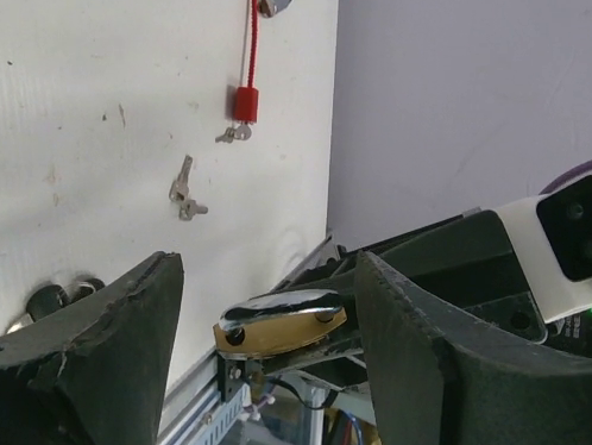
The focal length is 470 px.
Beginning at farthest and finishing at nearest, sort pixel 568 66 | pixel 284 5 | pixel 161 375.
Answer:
pixel 568 66 > pixel 284 5 > pixel 161 375

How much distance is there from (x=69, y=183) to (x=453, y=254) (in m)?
0.211

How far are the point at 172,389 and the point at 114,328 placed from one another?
1.164 feet

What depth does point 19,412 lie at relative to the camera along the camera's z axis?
0.054 meters

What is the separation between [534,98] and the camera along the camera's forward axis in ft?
2.209

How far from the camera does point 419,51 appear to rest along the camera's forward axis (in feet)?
2.310

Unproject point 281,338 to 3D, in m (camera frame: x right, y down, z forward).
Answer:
(-0.005, 0.040, 0.165)

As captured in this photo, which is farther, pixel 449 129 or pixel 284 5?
pixel 449 129

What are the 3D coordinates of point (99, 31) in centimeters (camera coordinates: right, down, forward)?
(-11.7, -11.3, 26.4)

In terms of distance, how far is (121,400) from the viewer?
0.090m

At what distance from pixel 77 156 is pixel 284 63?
323 mm

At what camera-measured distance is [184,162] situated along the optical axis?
1.208 feet

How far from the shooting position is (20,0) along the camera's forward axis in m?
0.214

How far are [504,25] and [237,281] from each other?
0.519 meters

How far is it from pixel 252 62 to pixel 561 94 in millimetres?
471

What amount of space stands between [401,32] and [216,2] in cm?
40.9

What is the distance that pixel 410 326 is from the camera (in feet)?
0.291

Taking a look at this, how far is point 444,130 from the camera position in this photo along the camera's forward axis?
2.379 ft

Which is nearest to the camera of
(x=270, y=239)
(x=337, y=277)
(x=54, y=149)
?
(x=337, y=277)

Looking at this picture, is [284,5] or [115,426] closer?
[115,426]

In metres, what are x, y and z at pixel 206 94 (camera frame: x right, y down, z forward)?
(-0.076, -0.107, 0.384)

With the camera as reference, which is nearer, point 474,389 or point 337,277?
point 474,389

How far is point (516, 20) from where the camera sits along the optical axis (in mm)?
653
